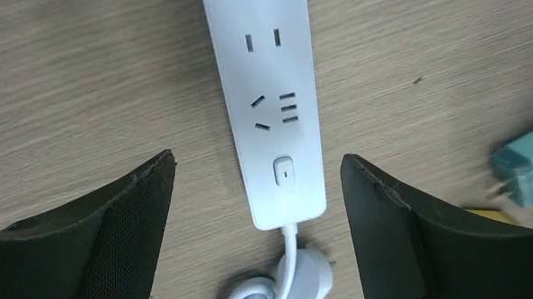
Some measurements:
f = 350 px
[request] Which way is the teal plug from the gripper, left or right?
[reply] right
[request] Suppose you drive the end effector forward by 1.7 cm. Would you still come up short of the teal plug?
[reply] yes
